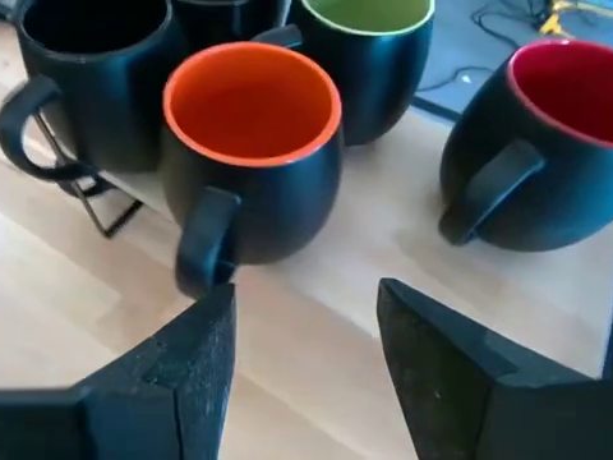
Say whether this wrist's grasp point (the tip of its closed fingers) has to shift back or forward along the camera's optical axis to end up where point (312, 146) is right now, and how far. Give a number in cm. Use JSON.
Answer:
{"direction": "forward", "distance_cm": 7.6}

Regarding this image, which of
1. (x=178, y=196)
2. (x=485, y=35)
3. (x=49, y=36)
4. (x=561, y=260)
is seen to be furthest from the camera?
(x=485, y=35)

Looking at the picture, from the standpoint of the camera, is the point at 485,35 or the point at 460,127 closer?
the point at 460,127

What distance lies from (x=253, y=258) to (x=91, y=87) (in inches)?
5.08

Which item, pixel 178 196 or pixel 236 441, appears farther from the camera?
pixel 236 441

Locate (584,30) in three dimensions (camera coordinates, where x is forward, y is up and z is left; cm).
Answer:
(210.4, 94.8, -131.1)

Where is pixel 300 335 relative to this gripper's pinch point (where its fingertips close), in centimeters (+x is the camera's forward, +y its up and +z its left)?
(29.8, -8.3, 0.7)

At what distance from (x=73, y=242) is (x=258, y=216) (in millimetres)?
331

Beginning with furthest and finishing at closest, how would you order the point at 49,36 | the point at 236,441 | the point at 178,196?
the point at 236,441 > the point at 49,36 > the point at 178,196

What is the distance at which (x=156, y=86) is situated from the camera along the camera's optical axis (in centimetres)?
23.7

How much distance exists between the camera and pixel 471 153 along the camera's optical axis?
0.832ft

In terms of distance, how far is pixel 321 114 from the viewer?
0.702 feet

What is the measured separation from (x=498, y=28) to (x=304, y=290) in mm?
2259

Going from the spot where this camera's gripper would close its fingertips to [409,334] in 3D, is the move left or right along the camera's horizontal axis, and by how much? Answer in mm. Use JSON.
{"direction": "right", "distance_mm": 20}

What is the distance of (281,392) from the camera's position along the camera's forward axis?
1.237ft

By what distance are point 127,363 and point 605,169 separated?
0.755 ft

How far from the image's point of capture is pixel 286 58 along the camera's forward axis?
0.217 metres

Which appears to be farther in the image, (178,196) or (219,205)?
(178,196)

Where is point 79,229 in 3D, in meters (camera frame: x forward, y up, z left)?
(0.444, 0.001, 0.250)

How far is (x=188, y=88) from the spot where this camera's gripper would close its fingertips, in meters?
0.145

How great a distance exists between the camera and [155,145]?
26.3cm

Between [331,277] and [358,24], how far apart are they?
17.0 centimetres

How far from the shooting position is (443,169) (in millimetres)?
290

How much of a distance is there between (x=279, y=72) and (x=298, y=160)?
0.219 ft

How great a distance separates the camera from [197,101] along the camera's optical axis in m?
0.214

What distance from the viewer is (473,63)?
1929mm

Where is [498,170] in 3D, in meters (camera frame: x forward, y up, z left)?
(0.213, 0.029, -0.093)
